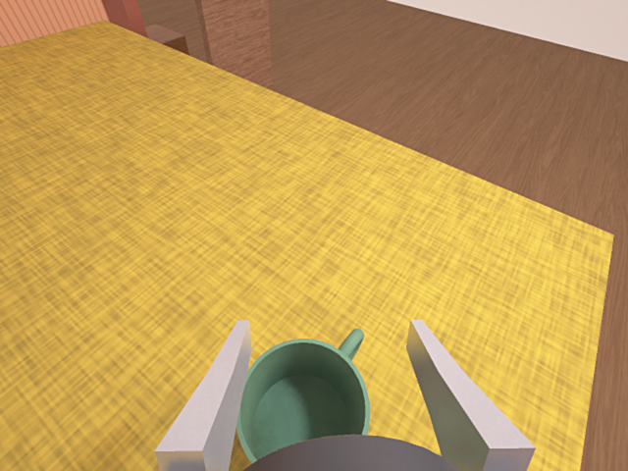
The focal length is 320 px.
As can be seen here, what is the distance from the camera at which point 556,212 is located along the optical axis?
0.451m

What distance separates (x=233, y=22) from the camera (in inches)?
54.67

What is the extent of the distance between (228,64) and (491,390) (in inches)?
62.95

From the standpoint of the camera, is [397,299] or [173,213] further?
[173,213]

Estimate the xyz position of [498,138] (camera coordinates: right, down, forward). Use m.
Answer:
(1.260, -0.658, 2.191)

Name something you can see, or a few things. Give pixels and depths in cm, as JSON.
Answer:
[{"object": "mug", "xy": [302, 395], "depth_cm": 28.2}]

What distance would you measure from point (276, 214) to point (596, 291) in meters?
0.389

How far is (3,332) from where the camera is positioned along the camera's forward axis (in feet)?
1.015

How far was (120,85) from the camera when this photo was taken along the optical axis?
0.618 m

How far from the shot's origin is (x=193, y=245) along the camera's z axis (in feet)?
1.264

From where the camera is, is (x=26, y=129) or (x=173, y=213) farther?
(x=26, y=129)

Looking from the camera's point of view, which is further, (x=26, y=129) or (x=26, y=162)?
(x=26, y=129)

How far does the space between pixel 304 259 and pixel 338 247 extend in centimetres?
4.5

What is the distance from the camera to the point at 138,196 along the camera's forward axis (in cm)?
43.3

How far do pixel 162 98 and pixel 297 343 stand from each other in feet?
1.836

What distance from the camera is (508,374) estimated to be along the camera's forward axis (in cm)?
30.6

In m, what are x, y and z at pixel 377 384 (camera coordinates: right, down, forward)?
(0.058, 0.136, 0.295)

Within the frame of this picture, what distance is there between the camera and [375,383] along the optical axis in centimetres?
29.6
